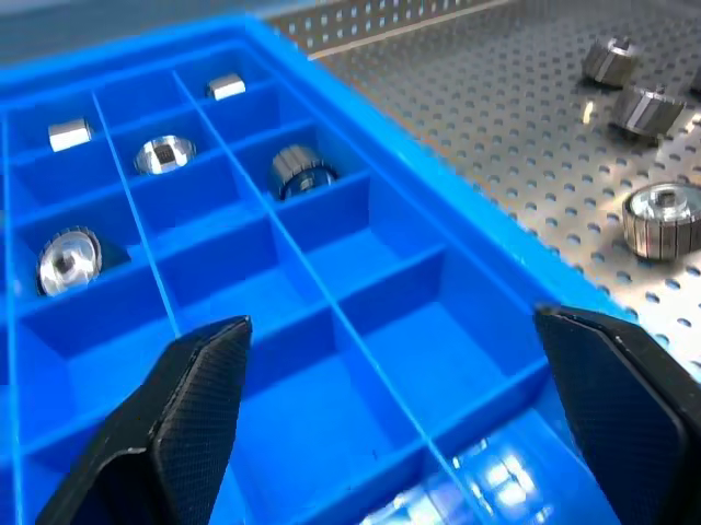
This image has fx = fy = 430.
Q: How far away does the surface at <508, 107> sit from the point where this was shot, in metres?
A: 0.32 metres.
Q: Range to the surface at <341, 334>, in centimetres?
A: 16 centimetres.
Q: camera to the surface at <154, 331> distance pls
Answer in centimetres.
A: 19 centimetres.
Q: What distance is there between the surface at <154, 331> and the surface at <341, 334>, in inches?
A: 3 inches.
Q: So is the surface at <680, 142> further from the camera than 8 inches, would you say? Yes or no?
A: Yes.
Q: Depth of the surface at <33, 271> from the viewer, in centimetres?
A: 19 centimetres.
